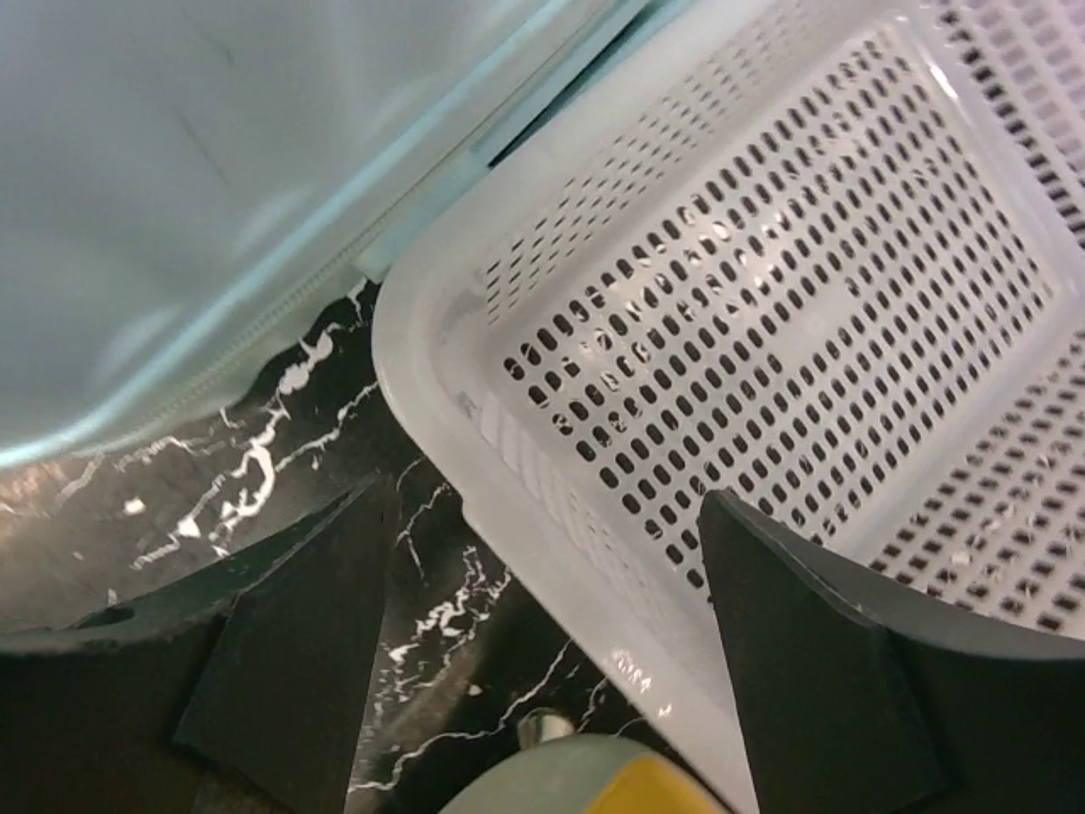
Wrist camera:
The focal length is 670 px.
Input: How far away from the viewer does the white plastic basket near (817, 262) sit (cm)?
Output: Around 31.7 cm
